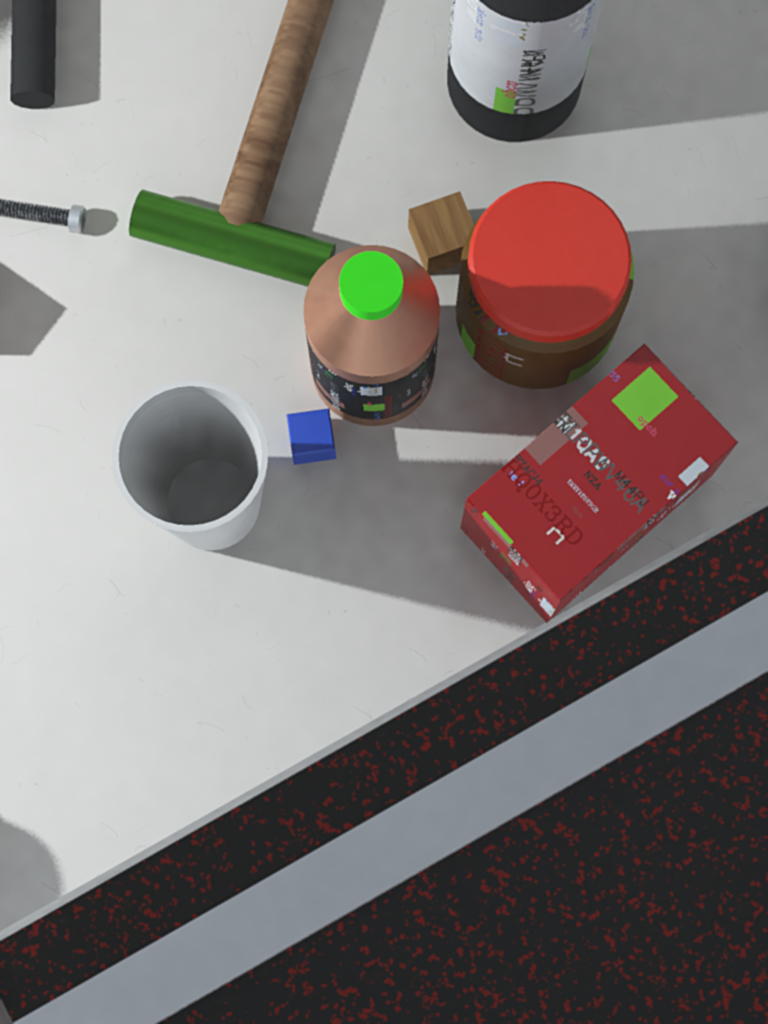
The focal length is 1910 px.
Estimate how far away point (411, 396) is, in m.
1.001
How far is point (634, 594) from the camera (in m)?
1.898
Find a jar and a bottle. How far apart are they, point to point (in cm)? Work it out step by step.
Jar: pixel (543, 284), depth ≈ 95.1 cm
Bottle: pixel (372, 334), depth ≈ 91.8 cm
Difference in the image plane ≈ 8.9 cm
Depth difference = 95.1 - 91.8 = 3.3 cm
Straight-line distance = √(difference in the image plane² + depth difference²) = √(8.9² + 3.3²) = 9.5 cm
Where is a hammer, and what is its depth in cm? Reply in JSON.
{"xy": [252, 172], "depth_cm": 103.8}
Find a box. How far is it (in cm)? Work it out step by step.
Location: (595, 482)
Edge pixels: (497, 568), (692, 395)
Size in pixels = √((692 - 497)² + (568 - 395)²) = 261 px
True size ≈ 13.7 cm
Distance from the camera = focal length × true size / size in pixels = 1910 × 13.7 / 261 = 100.3 cm
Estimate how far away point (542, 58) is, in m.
0.962
